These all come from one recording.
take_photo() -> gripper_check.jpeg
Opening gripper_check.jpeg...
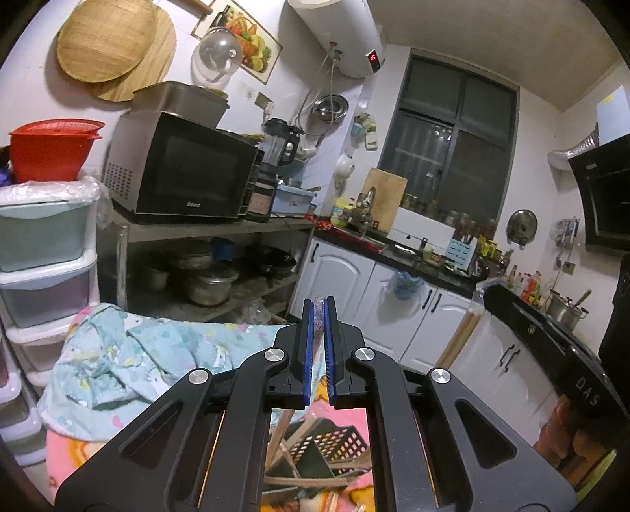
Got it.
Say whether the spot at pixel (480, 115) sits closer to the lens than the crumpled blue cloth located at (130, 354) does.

no

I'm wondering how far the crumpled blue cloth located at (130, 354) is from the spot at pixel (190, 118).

566 millimeters

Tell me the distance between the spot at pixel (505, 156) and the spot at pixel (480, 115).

442 millimeters

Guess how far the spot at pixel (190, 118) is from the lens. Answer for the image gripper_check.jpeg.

503 millimeters

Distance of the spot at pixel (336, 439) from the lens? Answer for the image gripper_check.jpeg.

281 millimeters

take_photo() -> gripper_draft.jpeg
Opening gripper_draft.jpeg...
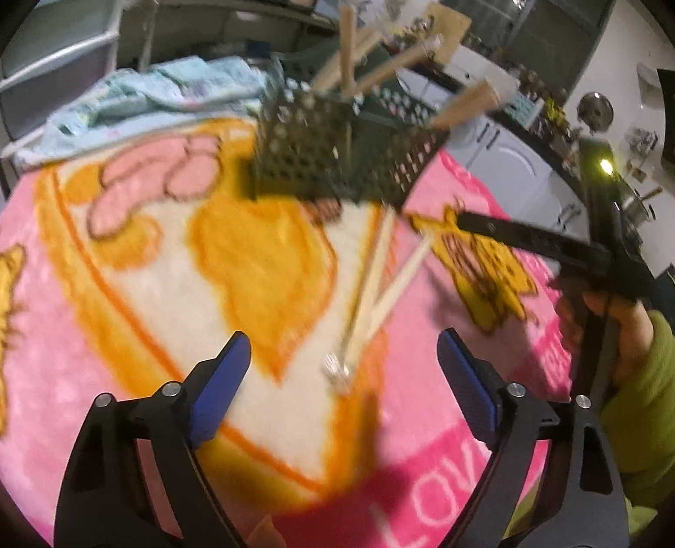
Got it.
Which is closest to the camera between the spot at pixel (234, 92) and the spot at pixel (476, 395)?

the spot at pixel (476, 395)

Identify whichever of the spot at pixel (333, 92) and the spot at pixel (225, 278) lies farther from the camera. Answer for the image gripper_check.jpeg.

the spot at pixel (333, 92)

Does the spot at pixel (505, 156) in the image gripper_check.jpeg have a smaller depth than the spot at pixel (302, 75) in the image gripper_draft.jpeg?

no

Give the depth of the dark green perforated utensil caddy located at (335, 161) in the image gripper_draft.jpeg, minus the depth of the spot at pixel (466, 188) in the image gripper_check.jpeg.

-1479 millimeters

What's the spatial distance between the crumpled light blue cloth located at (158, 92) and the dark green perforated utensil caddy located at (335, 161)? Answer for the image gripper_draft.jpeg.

295 millimeters

